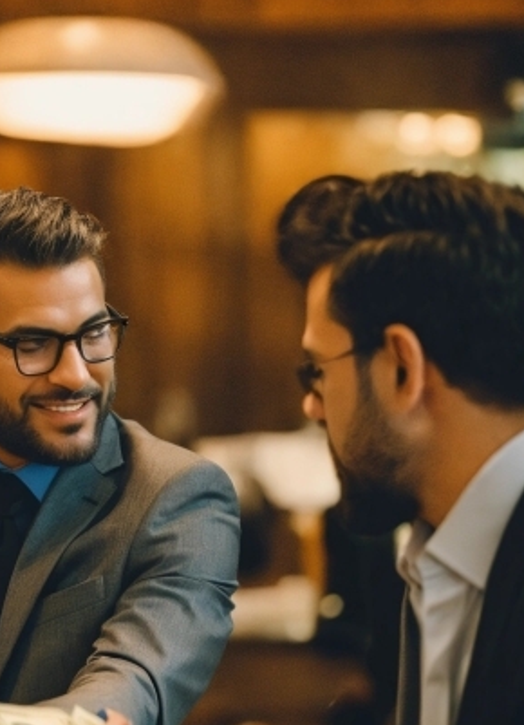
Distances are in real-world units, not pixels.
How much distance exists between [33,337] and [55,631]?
39 cm

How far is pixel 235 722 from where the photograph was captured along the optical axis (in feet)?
20.6

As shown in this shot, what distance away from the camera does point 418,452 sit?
2.10 m

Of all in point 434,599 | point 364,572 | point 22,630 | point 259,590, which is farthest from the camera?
point 259,590

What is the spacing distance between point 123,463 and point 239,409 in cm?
539

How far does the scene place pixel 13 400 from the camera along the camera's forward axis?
2743mm

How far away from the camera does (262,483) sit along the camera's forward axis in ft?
22.5

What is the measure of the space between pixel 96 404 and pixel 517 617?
0.94 meters

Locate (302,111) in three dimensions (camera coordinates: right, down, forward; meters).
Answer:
(0.16, -0.99, 8.18)

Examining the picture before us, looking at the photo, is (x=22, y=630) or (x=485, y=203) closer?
(x=485, y=203)

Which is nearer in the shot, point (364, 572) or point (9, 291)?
point (9, 291)

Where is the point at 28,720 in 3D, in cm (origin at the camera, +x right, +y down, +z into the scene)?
(-25, 38, 219)

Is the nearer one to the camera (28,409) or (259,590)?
(28,409)

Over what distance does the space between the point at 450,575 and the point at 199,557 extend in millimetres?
718

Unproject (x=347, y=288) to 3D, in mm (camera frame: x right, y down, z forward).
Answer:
(87, -75, 2100)

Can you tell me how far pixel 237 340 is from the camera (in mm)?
8207

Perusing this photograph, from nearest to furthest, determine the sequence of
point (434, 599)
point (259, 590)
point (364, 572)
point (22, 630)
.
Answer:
point (434, 599), point (22, 630), point (364, 572), point (259, 590)

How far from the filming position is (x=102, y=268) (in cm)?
285

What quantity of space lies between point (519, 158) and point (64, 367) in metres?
5.11

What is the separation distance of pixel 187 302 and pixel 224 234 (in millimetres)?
313

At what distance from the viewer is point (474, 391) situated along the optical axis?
2.08m

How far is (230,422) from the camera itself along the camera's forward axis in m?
8.23

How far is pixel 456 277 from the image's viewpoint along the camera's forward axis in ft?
6.79
